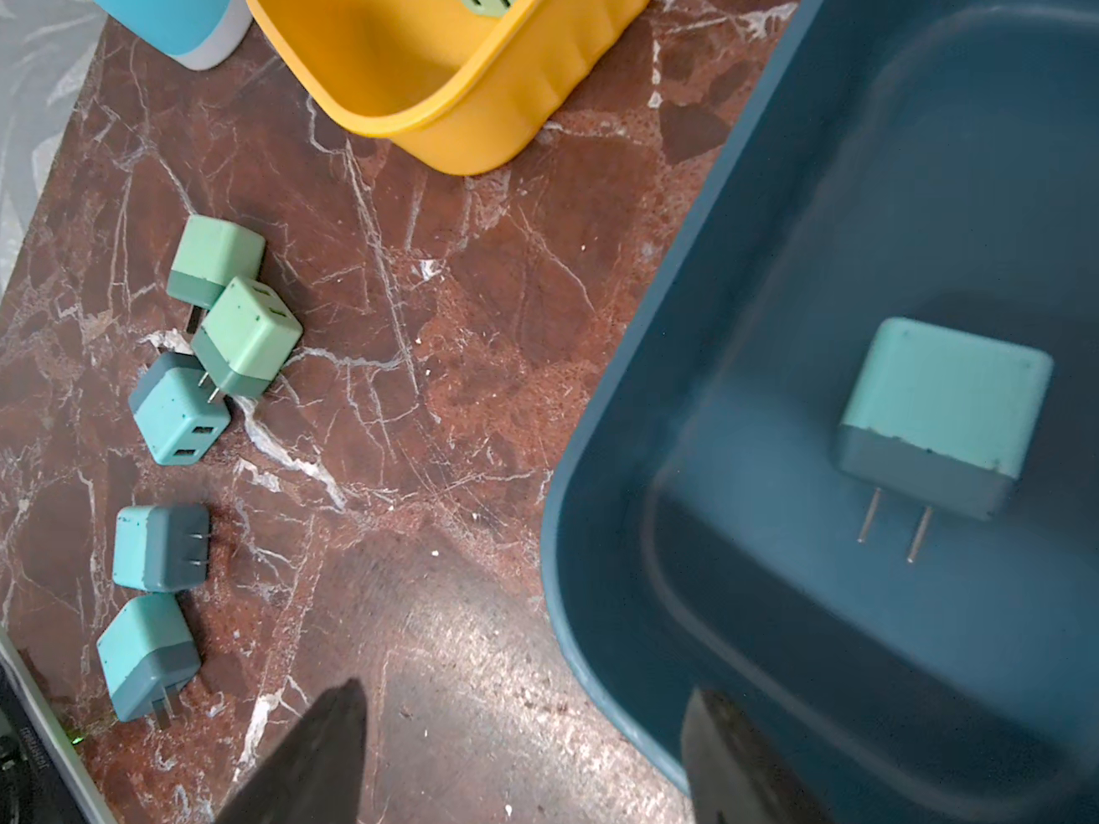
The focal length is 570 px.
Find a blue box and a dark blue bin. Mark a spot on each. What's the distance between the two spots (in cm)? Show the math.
Blue box: pixel (162, 535), depth ≈ 29.3 cm
Dark blue bin: pixel (1034, 151), depth ≈ 17.2 cm
Gap in the image plane ≈ 36.9 cm
Depth gap = 29.3 - 17.2 = 12.1 cm
Distance = sqrt(gap in the image plane^2 + depth gap^2) = sqrt(36.9^2 + 12.1^2) = 38.8 cm
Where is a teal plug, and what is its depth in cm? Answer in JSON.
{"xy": [938, 423], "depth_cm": 15.4}
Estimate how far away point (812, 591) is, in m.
0.18
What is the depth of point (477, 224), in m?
0.26
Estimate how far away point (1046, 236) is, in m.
0.17
